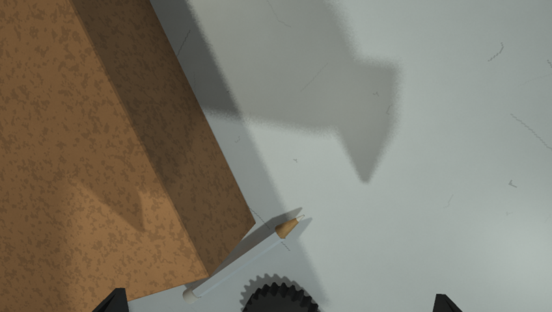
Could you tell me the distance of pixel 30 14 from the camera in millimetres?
156

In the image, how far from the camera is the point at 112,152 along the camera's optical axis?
160 mm

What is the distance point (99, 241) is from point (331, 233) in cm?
12.0

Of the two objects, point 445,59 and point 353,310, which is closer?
point 445,59

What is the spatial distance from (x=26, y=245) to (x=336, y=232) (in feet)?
0.546

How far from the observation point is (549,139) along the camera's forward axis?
163 mm

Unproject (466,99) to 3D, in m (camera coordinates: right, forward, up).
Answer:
(0.089, 0.169, 0.027)

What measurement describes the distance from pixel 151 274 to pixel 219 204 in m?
0.046

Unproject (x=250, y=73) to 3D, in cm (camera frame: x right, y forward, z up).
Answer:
(-1.4, 19.7, 4.5)

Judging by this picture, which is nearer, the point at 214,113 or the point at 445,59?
the point at 445,59

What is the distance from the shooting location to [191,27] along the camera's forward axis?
201 millimetres

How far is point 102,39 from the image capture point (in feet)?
0.514

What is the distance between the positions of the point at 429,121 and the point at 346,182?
5.2 cm

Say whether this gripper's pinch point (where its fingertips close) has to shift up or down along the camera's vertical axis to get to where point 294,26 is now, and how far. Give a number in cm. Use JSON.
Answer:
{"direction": "up", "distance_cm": 12.1}

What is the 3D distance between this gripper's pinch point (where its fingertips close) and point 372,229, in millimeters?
87

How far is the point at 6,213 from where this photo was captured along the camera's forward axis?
7.46 inches

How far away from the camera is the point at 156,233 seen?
163 millimetres

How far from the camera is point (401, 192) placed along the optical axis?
188 mm

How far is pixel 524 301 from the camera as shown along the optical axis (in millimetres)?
182

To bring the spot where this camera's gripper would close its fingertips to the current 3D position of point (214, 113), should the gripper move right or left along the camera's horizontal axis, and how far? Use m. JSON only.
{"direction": "left", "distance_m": 0.037}

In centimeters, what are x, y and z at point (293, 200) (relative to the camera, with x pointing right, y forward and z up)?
(1.0, 20.7, -2.6)

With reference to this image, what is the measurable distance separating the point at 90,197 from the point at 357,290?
15.1 centimetres

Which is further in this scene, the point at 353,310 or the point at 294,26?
the point at 353,310

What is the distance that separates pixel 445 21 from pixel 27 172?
212 mm

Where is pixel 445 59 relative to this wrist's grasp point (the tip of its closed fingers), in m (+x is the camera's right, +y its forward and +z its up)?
(0.078, 0.040, 0.099)
